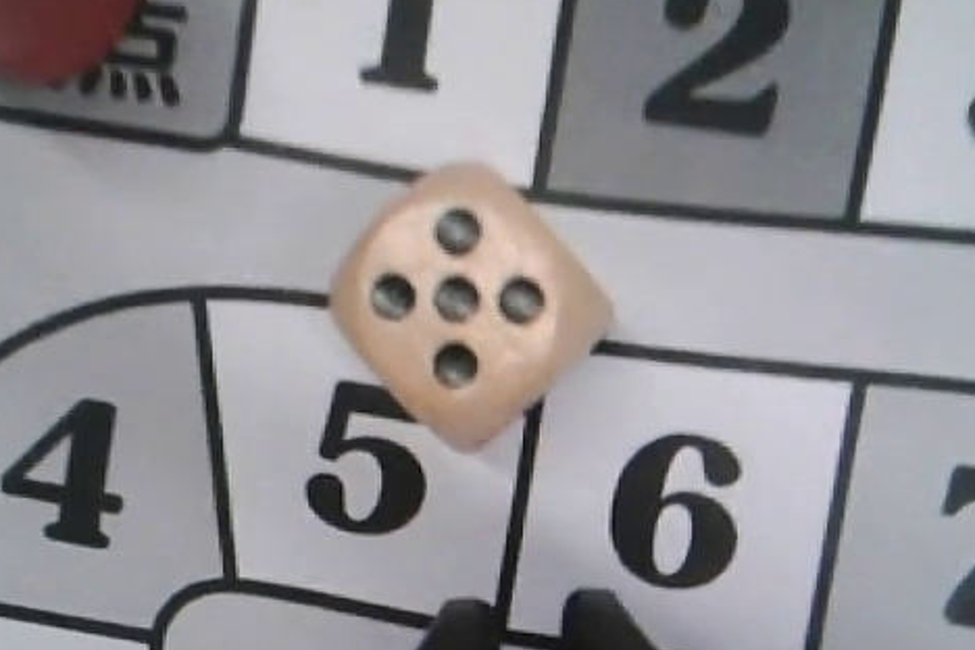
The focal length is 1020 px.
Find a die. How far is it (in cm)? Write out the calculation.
Location: (469, 307)
Opposite edges: (383, 215), (545, 392)
Span in the image = sqrt((545 - 383)**2 + (392 - 215)**2) = 240 px
Real span ~ 3.0 cm
Depth = focal length * real span / span in the image = 1020 * 3.0 / 240 = 12.8 cm
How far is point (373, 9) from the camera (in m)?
0.155
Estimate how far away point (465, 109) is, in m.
0.155
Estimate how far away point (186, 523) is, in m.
0.163
